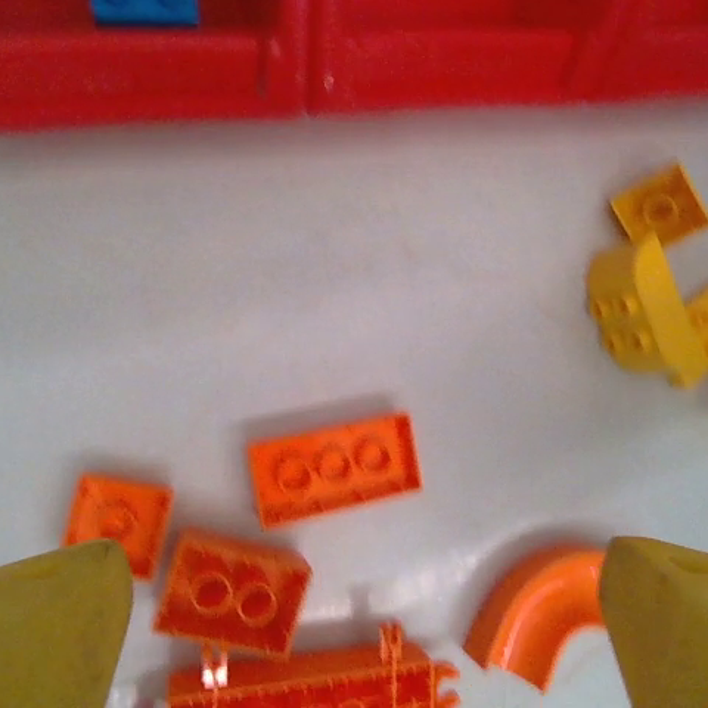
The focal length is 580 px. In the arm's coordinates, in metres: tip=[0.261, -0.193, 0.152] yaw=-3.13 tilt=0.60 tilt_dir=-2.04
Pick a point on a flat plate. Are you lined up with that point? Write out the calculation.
Flat plate: pixel (334, 468)
Going straight down, the gripper lands at: (260, 474)
Error right in the image: about 0.029 m
Error up in the image: about 0.001 m
Image right, in the arm's axes = (cos(yaw), sin(yaw)) = (cos(-3.13), sin(-3.13)) = (-1.000, -0.012)
Image up, in the arm's axes = (-sin(yaw), cos(yaw)) = (0.012, -1.000)
Move = error right * image right + error up * image up = 0.029 * (-1.000, -0.012) + 0.001 * (0.012, -1.000) = (-0.029, -0.001) m
New position = tip + move = (0.261, -0.193) + (-0.029, -0.001) = (0.232, -0.194) m
Distance to move = sqrt((-0.029)^2 + (-0.001)^2) = 0.029 m
Lined up (within 0.02 m)? 0.029 >= 0.02, so no
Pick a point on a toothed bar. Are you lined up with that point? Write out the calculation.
Toothed bar: pixel (325, 682)
Going straight down, the gripper lands at: (260, 474)
Error right in the image: about 0.022 m
Error up in the image: about -0.072 m
Image right, in the arm's axes = (cos(yaw), sin(yaw)) = (cos(-3.13), sin(-3.13)) = (-1.000, -0.012)
Image up, in the arm's axes = (-sin(yaw), cos(yaw)) = (0.012, -1.000)
Move = error right * image right + error up * image up = 0.022 * (-1.000, -0.012) + (-0.072) * (0.012, -1.000) = (-0.023, 0.072) m
New position = tip + move = (0.261, -0.193) + (-0.023, 0.072) = (0.238, -0.121) m
Distance to move = sqrt((-0.023)^2 + 0.072^2) = 0.076 m
Lined up (within 0.02 m)? 0.076 >= 0.02, so no
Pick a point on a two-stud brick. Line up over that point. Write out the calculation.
Two-stud brick: pixel (232, 595)
Going straight down, the gripper lands at: (260, 474)
Error right in the image: about -0.010 m
Error up in the image: about -0.039 m
Image right, in the arm's axes = (cos(yaw), sin(yaw)) = (cos(-3.13), sin(-3.13)) = (-1.000, -0.012)
Image up, in the arm's axes = (-sin(yaw), cos(yaw)) = (0.012, -1.000)
Move = error right * image right + error up * image up = -0.010 * (-1.000, -0.012) + (-0.039) * (0.012, -1.000) = (0.010, 0.039) m
New position = tip + move = (0.261, -0.193) + (0.010, 0.039) = (0.271, -0.154) m
Distance to move = sqrt(0.010^2 + 0.039^2) = 0.040 m
Lined up already (within 0.02 m)? 0.040 >= 0.02, so no
